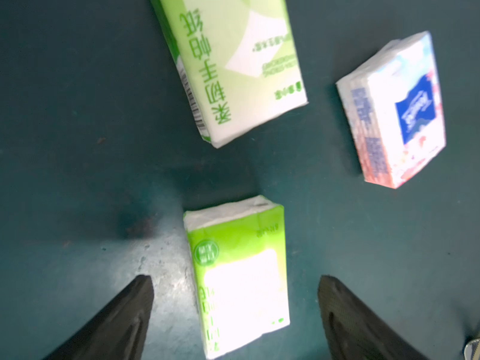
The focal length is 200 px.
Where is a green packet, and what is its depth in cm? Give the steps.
Position in the image: (236, 233)
Edges: (196, 283), (286, 269)
Apparent size = sqrt((286 - 196)^2 + (283 - 269)^2) = 91 px
Real size ≈ 4.9 cm
Distance from the camera = focal length * real size / apparent size = 200 * 4.9 / 91 = 10.8 cm
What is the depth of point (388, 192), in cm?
16.7
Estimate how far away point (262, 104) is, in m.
0.09
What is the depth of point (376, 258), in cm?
17.9
